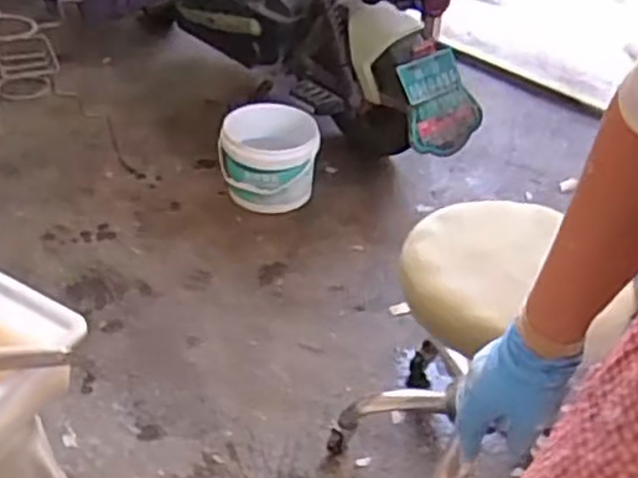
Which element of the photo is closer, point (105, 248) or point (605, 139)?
point (605, 139)

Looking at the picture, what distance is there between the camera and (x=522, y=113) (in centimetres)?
238.1

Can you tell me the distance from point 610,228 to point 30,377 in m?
0.717

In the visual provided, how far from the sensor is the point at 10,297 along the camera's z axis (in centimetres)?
109.3

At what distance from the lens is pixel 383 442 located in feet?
4.631

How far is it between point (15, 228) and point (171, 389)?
2.038 ft

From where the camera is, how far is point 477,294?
3.506ft

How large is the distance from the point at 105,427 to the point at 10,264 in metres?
0.534

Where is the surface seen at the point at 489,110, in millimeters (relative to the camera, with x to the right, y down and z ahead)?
(526, -391, 2385)

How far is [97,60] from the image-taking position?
8.698 ft

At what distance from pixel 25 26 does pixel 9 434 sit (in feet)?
3.923

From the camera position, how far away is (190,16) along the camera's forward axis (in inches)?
96.83

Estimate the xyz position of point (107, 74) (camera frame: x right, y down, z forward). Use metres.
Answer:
(-0.661, -0.518, 2.606)

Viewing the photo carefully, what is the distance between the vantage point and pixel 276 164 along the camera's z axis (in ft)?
6.175

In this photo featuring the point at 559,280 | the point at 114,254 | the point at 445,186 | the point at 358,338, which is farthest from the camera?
the point at 445,186

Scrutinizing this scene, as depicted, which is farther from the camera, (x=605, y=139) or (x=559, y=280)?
(x=559, y=280)

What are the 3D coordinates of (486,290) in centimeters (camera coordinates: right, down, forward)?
(23.1, 7.1, 106.7)

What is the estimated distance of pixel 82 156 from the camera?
2.131m

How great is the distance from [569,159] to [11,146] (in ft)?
4.882

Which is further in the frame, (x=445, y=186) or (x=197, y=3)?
(x=197, y=3)

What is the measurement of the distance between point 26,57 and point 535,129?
1.376 meters

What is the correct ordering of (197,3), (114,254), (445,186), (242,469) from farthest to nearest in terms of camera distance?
(197,3) → (445,186) → (114,254) → (242,469)

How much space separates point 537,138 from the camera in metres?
2.273
